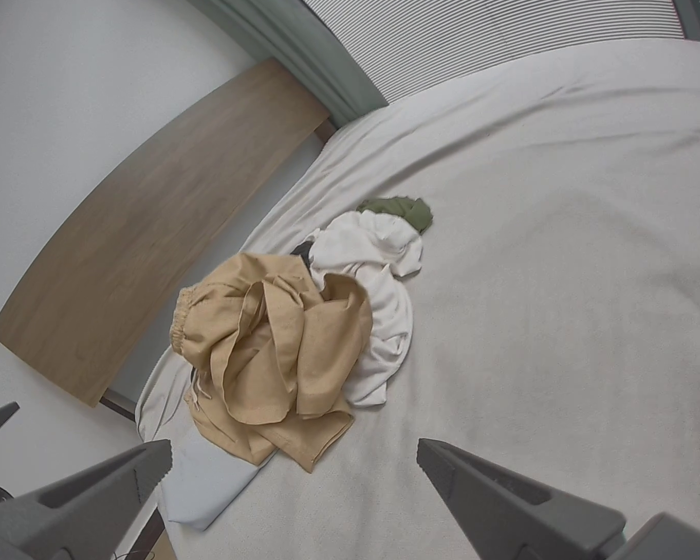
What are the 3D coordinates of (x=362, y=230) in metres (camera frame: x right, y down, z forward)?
(0.018, -0.070, 0.385)

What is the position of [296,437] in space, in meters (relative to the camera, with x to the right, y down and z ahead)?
(-0.053, 0.170, 0.254)

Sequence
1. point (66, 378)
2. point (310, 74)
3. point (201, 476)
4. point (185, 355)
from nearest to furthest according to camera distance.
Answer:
point (201, 476) < point (185, 355) < point (66, 378) < point (310, 74)

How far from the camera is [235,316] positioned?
33.8 centimetres

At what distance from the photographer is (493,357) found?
0.722 feet

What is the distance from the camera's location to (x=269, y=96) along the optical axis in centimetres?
96.4

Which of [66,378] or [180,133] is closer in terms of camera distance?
[66,378]

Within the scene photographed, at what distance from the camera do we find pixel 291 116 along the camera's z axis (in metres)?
1.033

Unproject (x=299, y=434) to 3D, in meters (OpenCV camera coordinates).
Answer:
(-0.049, 0.166, 0.254)

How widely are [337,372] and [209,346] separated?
191 millimetres

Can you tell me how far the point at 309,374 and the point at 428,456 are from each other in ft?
0.612

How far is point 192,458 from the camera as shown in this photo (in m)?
0.273

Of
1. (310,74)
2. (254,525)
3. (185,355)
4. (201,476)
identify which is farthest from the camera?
(310,74)

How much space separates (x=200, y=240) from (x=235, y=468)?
705 millimetres

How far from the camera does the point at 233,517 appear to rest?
21.4 cm

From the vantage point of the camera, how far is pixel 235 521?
0.210 m

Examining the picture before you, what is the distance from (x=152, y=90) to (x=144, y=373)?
1.014 metres

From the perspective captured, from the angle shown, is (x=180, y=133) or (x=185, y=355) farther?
(x=180, y=133)

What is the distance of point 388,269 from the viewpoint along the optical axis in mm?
328

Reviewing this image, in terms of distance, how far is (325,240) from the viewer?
40.6cm

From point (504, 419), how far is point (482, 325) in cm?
9.0

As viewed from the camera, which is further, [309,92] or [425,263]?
[309,92]

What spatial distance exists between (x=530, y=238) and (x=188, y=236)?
83.8cm
